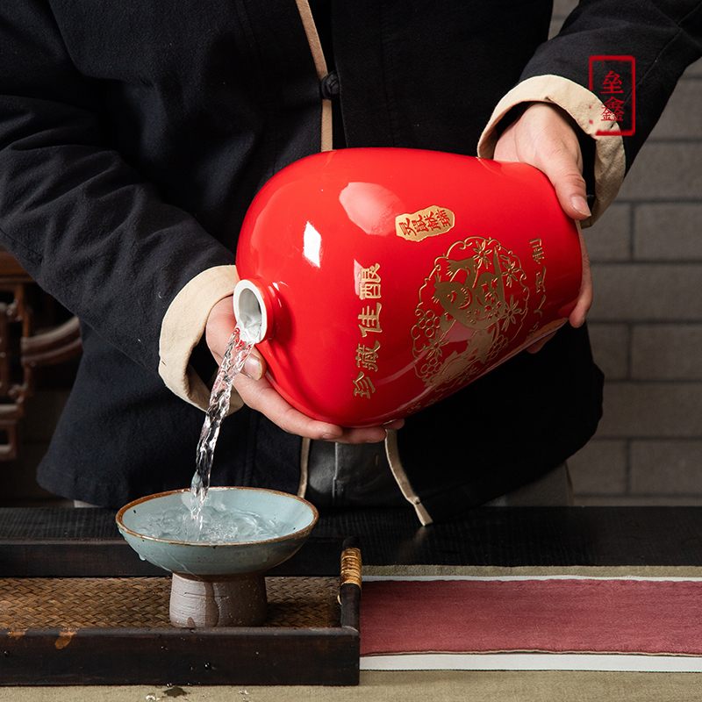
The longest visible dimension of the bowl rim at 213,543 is 144 millimeters.
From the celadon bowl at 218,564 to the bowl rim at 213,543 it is 16 millimeters.
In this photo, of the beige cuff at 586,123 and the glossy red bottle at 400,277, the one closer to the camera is the glossy red bottle.
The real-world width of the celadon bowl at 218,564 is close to 116 millimeters.
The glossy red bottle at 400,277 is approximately 183 millimeters in width.
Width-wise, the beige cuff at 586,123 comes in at 110 millimeters.
